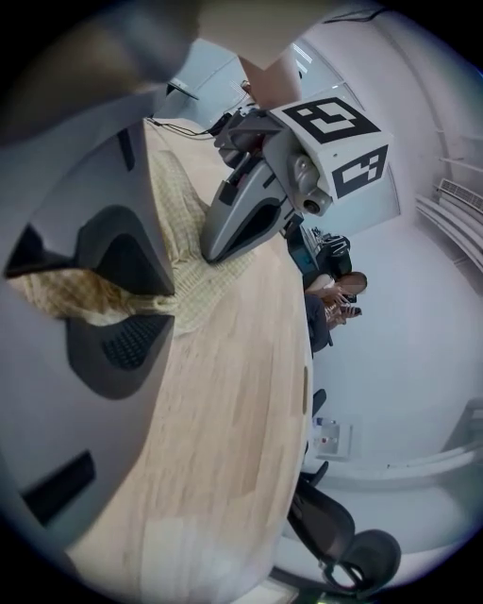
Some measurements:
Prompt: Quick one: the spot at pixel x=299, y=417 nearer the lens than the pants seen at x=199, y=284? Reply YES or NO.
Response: NO

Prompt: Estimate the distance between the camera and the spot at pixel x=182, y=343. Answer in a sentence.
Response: In camera coordinates, the spot at pixel x=182, y=343 has a depth of 12.7 centimetres.

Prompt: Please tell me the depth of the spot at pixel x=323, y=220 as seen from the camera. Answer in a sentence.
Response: The spot at pixel x=323, y=220 sits 194.2 centimetres from the camera.

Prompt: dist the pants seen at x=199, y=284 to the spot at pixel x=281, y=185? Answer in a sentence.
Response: The Euclidean distance from the pants seen at x=199, y=284 to the spot at pixel x=281, y=185 measures 12.4 centimetres.

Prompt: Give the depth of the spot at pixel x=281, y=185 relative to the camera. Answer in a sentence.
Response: Seen from the camera, the spot at pixel x=281, y=185 lies at a depth of 10.1 centimetres.

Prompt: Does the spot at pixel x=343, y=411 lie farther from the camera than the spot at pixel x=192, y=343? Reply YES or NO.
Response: YES

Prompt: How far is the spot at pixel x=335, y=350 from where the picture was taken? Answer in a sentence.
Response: The spot at pixel x=335, y=350 sits 146.0 centimetres from the camera.

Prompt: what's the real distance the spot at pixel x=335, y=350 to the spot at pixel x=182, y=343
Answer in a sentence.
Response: A straight line from the spot at pixel x=335, y=350 to the spot at pixel x=182, y=343 would be 183.1 centimetres long.

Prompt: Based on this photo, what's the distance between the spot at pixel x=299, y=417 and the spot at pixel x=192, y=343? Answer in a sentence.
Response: The 3D distance between the spot at pixel x=299, y=417 and the spot at pixel x=192, y=343 comes to 30.0 centimetres.

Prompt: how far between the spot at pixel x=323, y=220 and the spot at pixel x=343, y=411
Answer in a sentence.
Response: Going straight from the spot at pixel x=323, y=220 to the spot at pixel x=343, y=411 covers 261.3 centimetres.

